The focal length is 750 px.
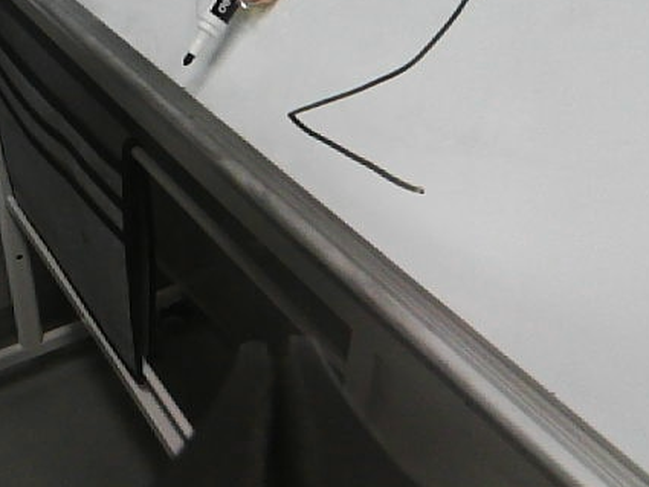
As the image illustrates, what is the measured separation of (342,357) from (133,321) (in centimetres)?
38.6

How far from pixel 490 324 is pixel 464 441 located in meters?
0.08

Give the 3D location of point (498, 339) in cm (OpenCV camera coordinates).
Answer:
(6.3, 3.5, 27.9)

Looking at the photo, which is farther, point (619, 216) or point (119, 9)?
point (119, 9)

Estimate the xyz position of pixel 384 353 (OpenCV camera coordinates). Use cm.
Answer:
(2.6, 4.9, 34.1)

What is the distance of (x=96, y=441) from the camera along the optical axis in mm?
1246

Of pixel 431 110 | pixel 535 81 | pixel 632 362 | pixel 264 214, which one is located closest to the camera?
pixel 632 362

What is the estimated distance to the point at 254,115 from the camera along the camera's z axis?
38.8 centimetres

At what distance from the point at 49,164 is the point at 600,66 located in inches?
25.07

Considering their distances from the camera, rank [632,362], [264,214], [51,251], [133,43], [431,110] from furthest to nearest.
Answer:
[51,251] > [133,43] > [264,214] > [431,110] > [632,362]

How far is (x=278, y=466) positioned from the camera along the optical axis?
9.7cm

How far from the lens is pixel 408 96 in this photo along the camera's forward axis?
336 millimetres

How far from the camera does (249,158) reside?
0.38 m

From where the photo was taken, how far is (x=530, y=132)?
0.30 meters

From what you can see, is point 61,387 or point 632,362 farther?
point 61,387

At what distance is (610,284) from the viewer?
0.864ft

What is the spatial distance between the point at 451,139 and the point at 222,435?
0.25 meters

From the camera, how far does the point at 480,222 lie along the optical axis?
0.30 metres

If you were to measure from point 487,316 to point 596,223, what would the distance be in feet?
0.17

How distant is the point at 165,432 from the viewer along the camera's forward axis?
2.479 ft

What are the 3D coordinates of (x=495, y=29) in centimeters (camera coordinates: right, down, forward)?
(7.3, -9.2, 32.1)

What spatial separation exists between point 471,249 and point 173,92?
0.22 m

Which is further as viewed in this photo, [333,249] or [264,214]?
[264,214]
